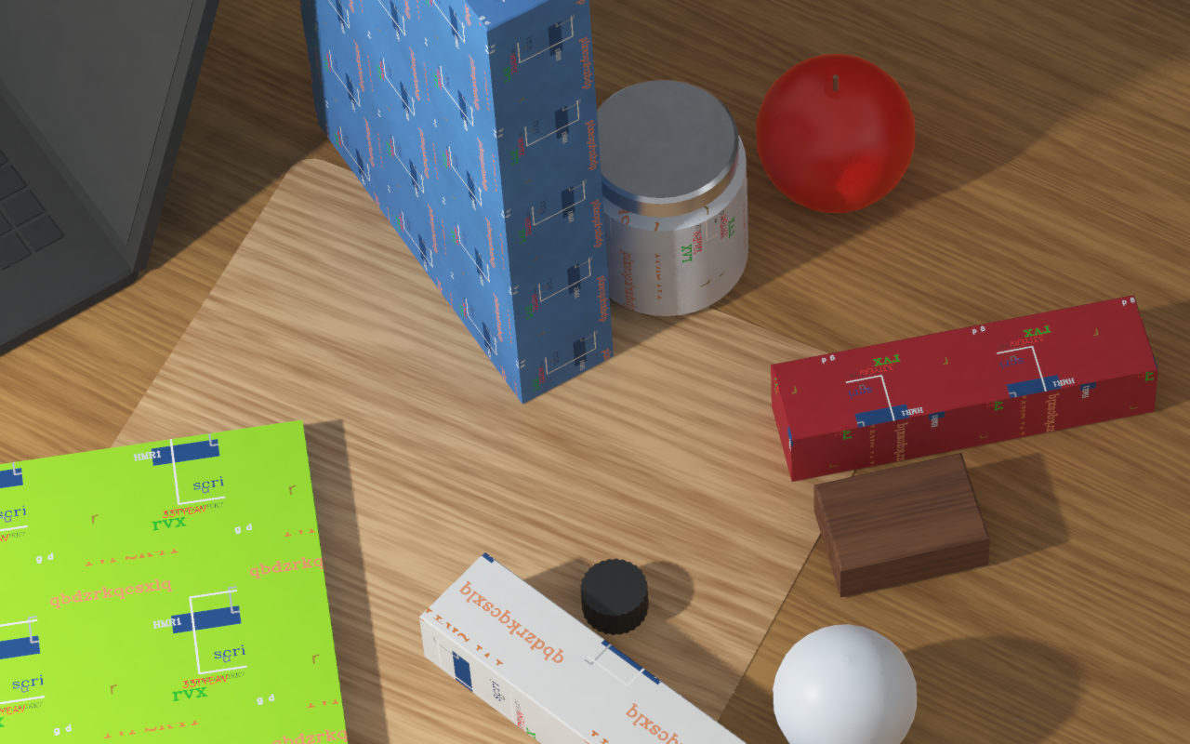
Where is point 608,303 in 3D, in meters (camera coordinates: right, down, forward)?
(0.007, -0.033, 2.440)

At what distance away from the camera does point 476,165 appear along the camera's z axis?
7.660 ft

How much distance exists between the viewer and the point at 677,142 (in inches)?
95.60

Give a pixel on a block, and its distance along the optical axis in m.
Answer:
(901,524), 2.387 m

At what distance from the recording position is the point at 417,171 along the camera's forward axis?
95.83 inches

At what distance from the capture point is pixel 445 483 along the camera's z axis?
2442mm

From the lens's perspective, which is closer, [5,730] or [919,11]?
[5,730]

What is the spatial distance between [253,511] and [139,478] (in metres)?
0.059

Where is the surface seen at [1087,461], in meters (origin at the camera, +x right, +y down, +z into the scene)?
(0.238, 0.043, 2.434)

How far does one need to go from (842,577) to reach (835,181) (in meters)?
0.213

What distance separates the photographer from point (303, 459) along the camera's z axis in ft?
7.974

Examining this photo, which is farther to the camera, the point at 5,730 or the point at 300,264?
the point at 300,264

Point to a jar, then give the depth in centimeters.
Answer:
[671, 197], 241.0 centimeters

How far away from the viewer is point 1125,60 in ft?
8.427

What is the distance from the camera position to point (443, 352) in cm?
248.5

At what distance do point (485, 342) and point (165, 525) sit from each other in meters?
0.186

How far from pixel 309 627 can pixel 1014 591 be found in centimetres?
33.6

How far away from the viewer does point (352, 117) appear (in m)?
2.497
